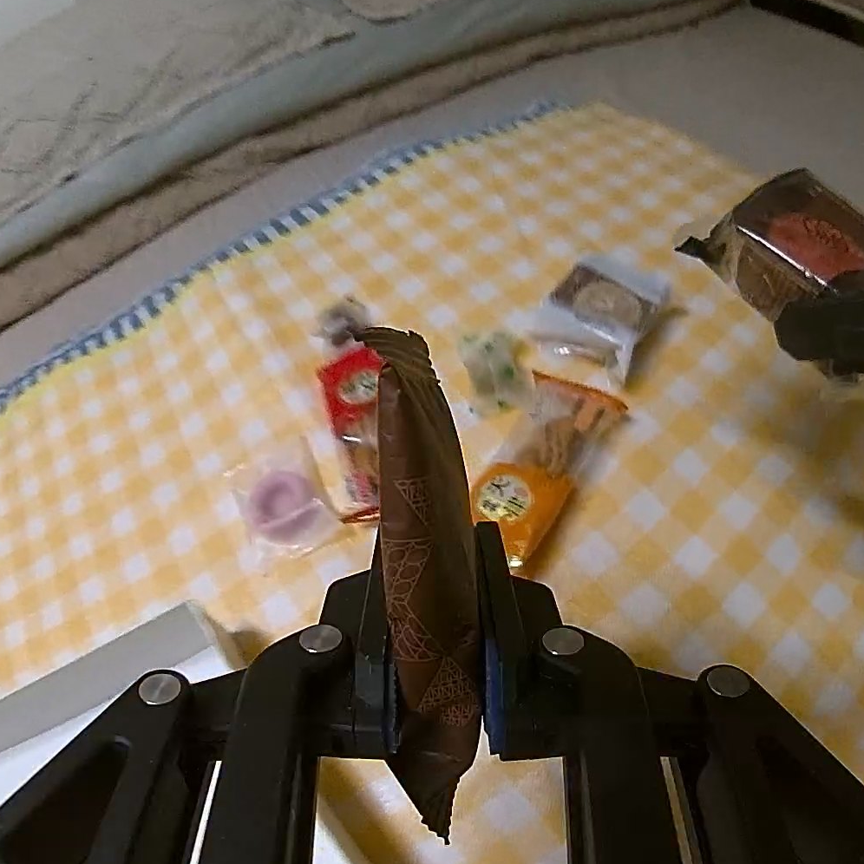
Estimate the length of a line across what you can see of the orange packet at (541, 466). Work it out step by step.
Physical size: about 3.9 cm
Opposite edges: (504, 443), (574, 488)
Size in pixels = sqrt((574 - 504)^2 + (488 - 443)^2) = 83 px
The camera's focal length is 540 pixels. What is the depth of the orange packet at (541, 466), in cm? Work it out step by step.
Depth = focal length * physical size / size in pixels = 540 * 3.9 / 83 = 25.4 cm
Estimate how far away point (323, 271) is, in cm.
34.4
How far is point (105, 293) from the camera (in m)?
0.413
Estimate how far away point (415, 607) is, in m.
0.075
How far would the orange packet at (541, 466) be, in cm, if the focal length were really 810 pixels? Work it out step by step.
Depth = focal length * physical size / size in pixels = 810 * 3.9 / 83 = 38.1 cm
